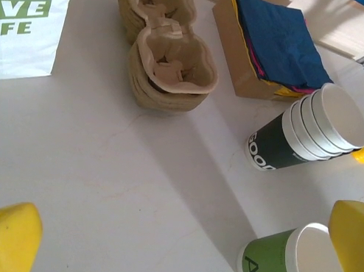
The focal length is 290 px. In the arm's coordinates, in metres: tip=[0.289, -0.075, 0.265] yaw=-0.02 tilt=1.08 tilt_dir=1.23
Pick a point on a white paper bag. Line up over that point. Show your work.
White paper bag: pixel (6, 7)
Where the gripper would land: (56, 260)
Error right in the picture: about -0.096 m
Error up in the picture: about 0.174 m
Picture right, in the arm's axes = (cos(yaw), sin(yaw)) = (cos(-0.02), sin(-0.02)) = (1.000, -0.020)
Picture up, in the arm's axes = (-sin(yaw), cos(yaw)) = (0.020, 1.000)
Move = error right * picture right + error up * picture up = -0.096 * (1.000, -0.020) + 0.174 * (0.020, 1.000) = (-0.093, 0.176) m
Goal = tip + move = (0.289, -0.075) + (-0.093, 0.176) = (0.196, 0.101) m
Length of the move = sqrt((-0.093)^2 + 0.176^2) = 0.199 m
Already lined up (within 0.02 m)? 0.199 >= 0.02, so no
